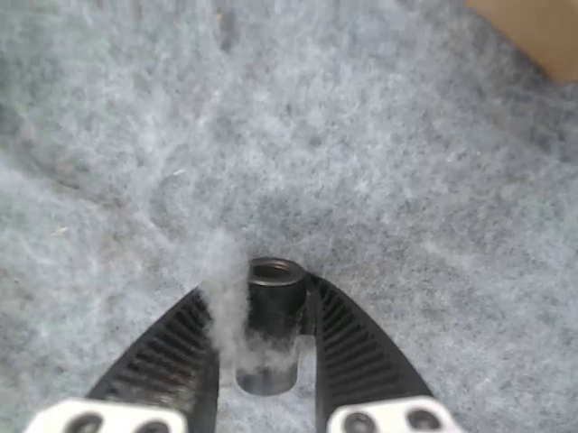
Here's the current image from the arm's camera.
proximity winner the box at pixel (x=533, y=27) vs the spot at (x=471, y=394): box at pixel (x=533, y=27)
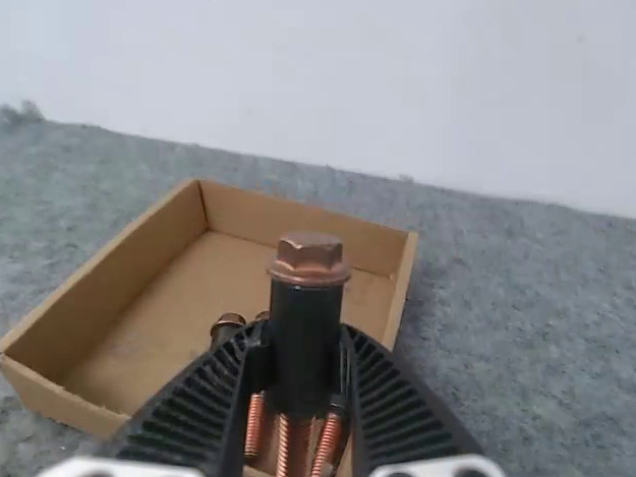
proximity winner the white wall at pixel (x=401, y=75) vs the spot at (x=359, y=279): spot at (x=359, y=279)
